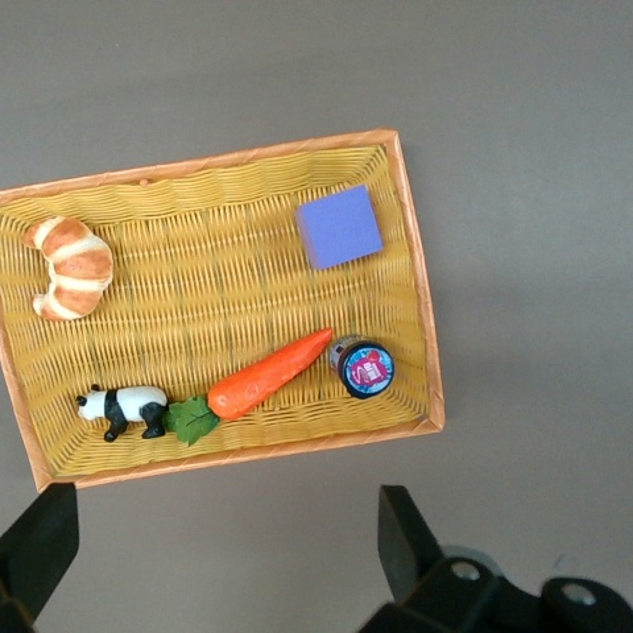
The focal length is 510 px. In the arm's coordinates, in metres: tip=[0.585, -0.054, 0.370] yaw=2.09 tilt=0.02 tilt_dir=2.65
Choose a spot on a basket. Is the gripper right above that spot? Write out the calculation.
Basket: pixel (216, 286)
Going straight down, the gripper lands at: (245, 354)
Gap right in the picture ≈ -0.028 m
Gap up in the picture ≈ 0.070 m
Picture right, in the arm's axes = (cos(yaw), sin(yaw)) = (cos(2.09), sin(2.09)) = (-0.496, 0.868)
Picture up, in the arm's axes = (-sin(yaw), cos(yaw)) = (-0.868, -0.496)
Move = gap right · picture right + gap up · picture up = -0.028 · (-0.496, 0.868) + 0.070 · (-0.868, -0.496) = (-0.047, -0.059) m
New position = tip + move = (0.585, -0.054) + (-0.047, -0.059) = (0.538, -0.113) m
Distance to move = √((-0.047)² + (-0.059)²) = 0.075 m
Lined up (within 0.02 m)? 0.075 ≥ 0.02, so no
